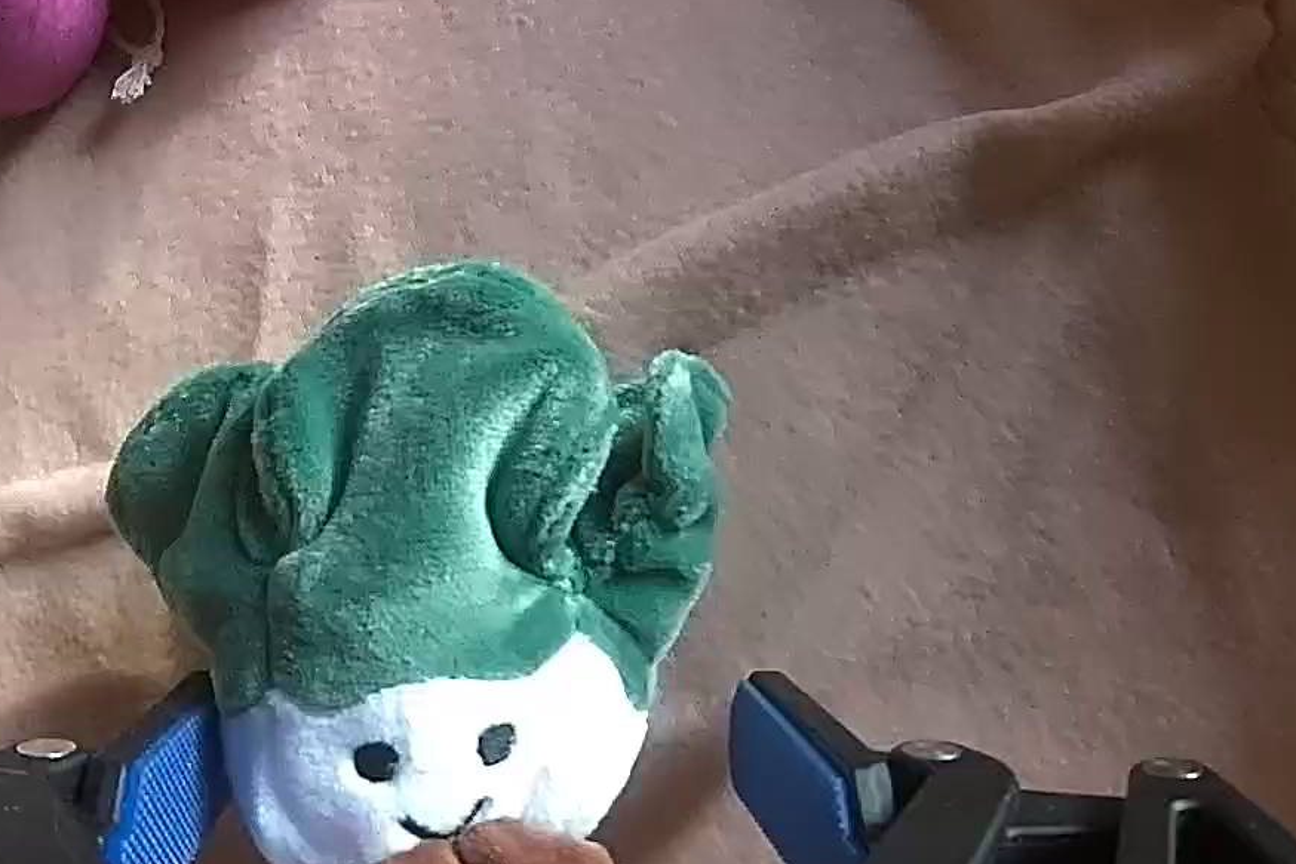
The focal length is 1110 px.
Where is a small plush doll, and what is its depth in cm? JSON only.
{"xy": [430, 544], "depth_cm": 10.3}
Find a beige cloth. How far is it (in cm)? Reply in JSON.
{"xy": [875, 2], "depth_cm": 16.3}
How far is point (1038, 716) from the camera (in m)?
0.146
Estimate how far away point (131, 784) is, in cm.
9.6
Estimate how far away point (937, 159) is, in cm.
15.5
